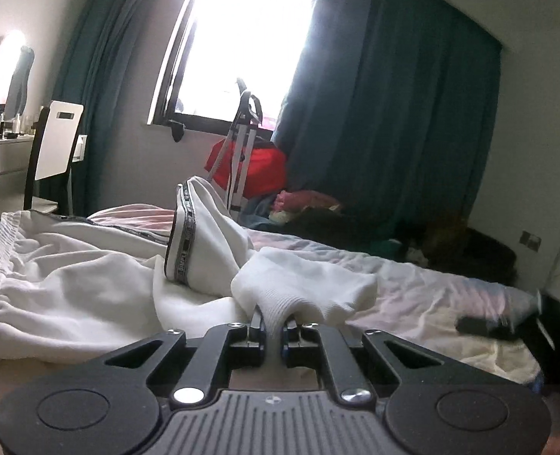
**Question:** What distance is the pale wrinkled bed sheet seen at [425, 295] from the camera at in metres? A rough figure will do. Number only.
**Answer:** 0.6

**Question:** how far apart point [441, 245] and the red bag seen at [260, 165]
[metres] A rough figure will do. Number only.
**Answer:** 1.2

**Question:** how far is it the white chair seen at [57, 146] to point [120, 92]
[metres] A rough figure will do. Number only.
**Answer:** 0.7

